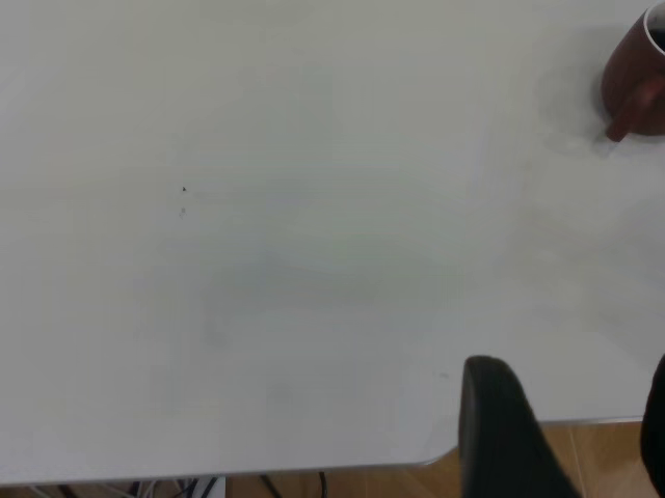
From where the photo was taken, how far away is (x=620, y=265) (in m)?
0.517

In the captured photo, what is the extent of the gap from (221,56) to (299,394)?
33.1 centimetres

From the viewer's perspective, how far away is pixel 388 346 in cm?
48.3

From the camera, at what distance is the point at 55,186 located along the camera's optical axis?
0.538 meters

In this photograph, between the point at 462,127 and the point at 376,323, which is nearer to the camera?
the point at 376,323

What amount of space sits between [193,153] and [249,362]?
19.7 cm

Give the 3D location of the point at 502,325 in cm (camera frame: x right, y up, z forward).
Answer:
(12.6, -5.3, 49.2)

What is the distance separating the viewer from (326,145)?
1.841ft

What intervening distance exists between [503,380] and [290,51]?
54.6cm

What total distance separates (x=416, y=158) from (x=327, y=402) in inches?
8.95

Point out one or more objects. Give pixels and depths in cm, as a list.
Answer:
- cup (636, 81): 53.0 cm

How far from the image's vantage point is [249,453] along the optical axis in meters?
0.448

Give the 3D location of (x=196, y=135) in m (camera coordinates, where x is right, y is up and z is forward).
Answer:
(-0.126, 0.107, 0.563)

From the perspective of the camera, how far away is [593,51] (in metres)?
0.614

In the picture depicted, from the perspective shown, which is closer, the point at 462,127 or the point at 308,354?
the point at 308,354

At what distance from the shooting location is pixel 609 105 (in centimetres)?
57.6

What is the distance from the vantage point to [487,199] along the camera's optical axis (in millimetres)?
541

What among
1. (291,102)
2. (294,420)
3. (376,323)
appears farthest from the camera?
(291,102)
